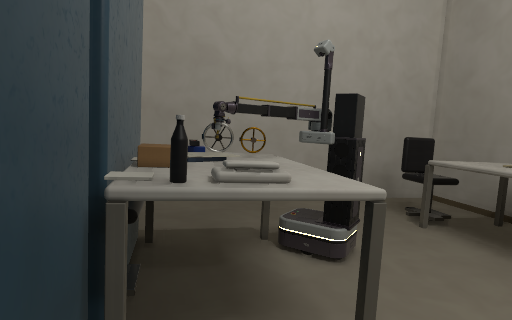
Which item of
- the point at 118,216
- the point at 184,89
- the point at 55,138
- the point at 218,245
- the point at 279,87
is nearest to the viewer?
the point at 55,138

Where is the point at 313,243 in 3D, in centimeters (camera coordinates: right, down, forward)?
(43.3, 62.9, 245.1)

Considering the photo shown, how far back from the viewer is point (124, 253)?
1047 millimetres

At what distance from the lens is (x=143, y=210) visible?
351.1cm

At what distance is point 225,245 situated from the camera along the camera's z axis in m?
2.614

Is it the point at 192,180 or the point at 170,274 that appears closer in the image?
the point at 192,180

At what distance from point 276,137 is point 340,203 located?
2.197 meters

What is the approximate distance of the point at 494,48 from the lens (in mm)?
4153

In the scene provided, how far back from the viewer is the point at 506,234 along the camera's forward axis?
3380mm

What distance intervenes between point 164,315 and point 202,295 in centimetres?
26.1

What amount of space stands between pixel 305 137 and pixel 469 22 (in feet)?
12.269

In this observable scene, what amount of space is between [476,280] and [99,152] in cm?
247.5

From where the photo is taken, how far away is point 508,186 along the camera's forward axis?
154.51 inches

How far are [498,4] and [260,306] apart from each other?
15.553ft

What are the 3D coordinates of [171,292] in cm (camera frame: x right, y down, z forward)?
(-47.7, 74.8, 183.9)

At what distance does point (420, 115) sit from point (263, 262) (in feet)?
12.876

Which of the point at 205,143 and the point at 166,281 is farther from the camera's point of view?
the point at 205,143

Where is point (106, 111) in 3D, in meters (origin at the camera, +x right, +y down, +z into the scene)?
(-0.598, -0.194, 1.303)

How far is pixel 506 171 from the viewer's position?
2604 millimetres

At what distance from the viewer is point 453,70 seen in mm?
4758

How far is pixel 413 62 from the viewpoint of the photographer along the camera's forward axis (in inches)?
192.40

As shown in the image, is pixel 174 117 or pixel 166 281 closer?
pixel 166 281

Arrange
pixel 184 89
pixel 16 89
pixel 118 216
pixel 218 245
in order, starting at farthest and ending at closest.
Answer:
pixel 184 89 → pixel 218 245 → pixel 118 216 → pixel 16 89
